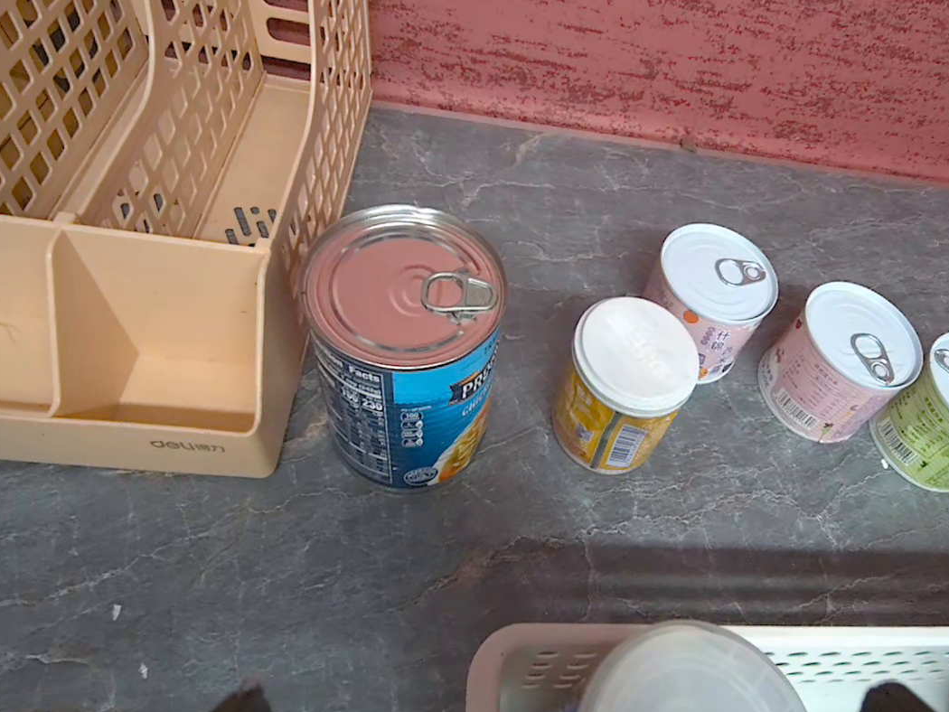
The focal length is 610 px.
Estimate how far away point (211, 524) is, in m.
0.296
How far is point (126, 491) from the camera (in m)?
0.296
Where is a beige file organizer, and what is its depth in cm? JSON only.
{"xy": [141, 310], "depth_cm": 29.8}
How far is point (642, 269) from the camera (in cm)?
44.9
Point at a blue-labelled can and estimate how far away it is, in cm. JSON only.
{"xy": [400, 279], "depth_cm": 26.3}
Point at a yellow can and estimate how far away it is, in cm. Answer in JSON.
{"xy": [629, 385], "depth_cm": 30.0}
